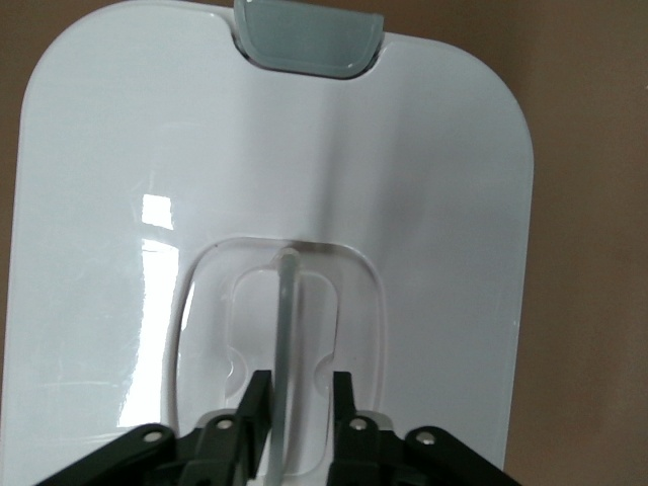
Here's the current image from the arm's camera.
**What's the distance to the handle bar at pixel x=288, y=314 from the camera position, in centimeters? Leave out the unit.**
18.0

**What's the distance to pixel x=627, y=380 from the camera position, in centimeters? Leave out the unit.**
37.2

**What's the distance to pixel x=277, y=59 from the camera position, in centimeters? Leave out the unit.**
17.7

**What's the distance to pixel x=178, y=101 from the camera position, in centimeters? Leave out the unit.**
17.5

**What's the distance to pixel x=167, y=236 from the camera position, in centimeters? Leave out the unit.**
17.8

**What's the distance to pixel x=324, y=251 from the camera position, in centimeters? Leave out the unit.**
18.6

